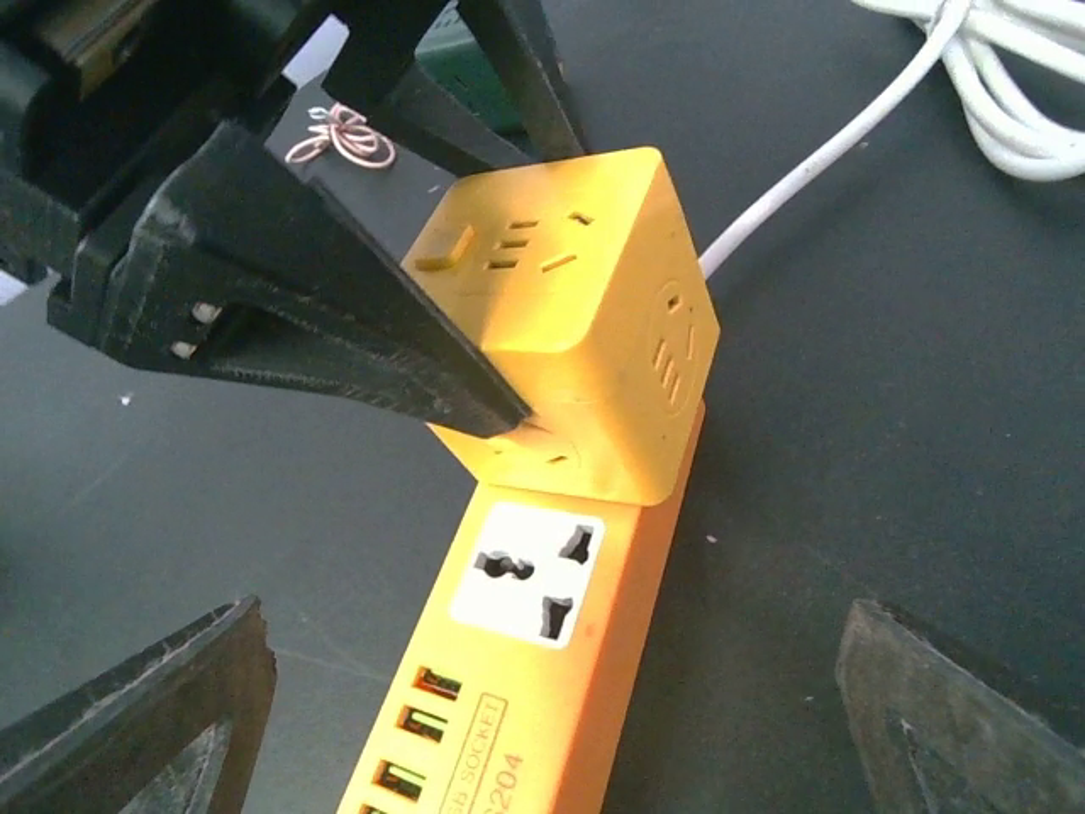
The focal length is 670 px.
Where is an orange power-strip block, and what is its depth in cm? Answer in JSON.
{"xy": [502, 713], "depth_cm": 15.0}
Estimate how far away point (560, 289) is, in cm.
12.9
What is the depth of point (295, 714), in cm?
20.2
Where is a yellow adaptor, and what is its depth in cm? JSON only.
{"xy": [563, 267], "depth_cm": 13.2}
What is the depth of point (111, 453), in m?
0.330
